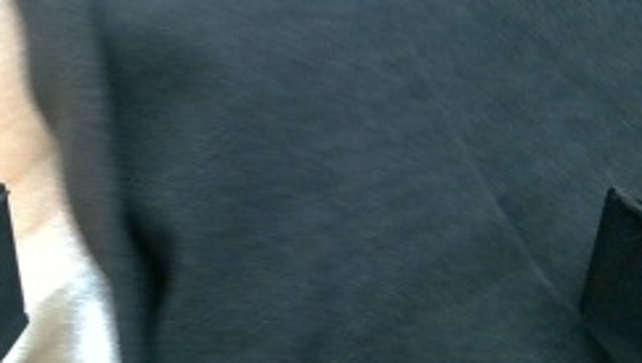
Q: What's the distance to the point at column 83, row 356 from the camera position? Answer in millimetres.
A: 89 millimetres
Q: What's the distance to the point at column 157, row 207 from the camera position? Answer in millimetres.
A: 95 millimetres
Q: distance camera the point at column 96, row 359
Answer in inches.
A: 3.5 inches
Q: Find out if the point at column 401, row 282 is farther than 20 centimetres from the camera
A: no
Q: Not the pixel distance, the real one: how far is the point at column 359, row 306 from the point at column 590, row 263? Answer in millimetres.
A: 38 millimetres
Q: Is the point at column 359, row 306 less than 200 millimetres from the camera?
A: yes
